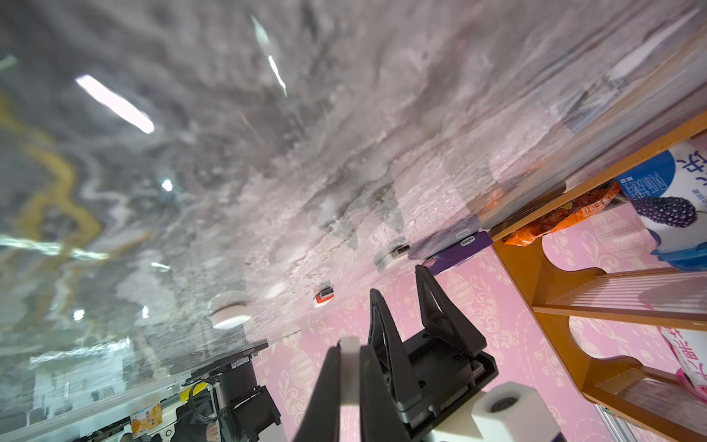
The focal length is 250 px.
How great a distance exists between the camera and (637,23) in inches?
2.37

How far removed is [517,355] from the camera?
73.6cm

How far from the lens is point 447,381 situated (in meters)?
0.203

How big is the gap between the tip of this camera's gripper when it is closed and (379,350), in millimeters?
166

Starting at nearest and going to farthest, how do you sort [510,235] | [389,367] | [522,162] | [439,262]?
1. [522,162]
2. [389,367]
3. [439,262]
4. [510,235]

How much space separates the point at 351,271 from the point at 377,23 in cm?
18.8

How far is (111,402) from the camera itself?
303 mm

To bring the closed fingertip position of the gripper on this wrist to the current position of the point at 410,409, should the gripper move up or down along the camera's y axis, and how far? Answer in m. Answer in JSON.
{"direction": "down", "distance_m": 0.090}

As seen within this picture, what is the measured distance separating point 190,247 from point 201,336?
0.502 feet

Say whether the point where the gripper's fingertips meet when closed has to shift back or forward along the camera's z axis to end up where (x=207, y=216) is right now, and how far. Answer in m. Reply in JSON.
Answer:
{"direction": "back", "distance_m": 0.042}

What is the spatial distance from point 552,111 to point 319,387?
0.112 metres

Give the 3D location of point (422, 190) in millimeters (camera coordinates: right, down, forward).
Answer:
(27, -9, 95)

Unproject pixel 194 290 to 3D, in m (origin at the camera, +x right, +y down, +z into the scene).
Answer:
(-0.055, 0.024, 0.087)

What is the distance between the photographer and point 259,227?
0.065 metres

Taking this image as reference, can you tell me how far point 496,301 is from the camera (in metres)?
0.784

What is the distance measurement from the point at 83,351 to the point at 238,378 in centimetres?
48.0

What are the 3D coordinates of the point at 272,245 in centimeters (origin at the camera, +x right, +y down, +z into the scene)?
(-2.5, 0.8, 7.8)

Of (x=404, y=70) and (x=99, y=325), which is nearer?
(x=404, y=70)

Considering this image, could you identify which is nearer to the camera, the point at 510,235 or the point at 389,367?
the point at 389,367

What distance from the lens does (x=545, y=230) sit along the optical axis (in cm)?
36.4

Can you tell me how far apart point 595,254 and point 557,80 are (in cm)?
66.8

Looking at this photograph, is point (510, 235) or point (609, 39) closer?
point (609, 39)

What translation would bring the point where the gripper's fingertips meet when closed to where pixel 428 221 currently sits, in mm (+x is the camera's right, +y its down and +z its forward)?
(52, -48, 72)

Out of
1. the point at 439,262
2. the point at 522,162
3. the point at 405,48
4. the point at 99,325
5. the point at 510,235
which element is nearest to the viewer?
the point at 405,48

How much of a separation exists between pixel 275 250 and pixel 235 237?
20mm

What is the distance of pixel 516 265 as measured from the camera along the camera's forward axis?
19.01 inches

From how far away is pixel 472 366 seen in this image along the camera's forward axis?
216 mm
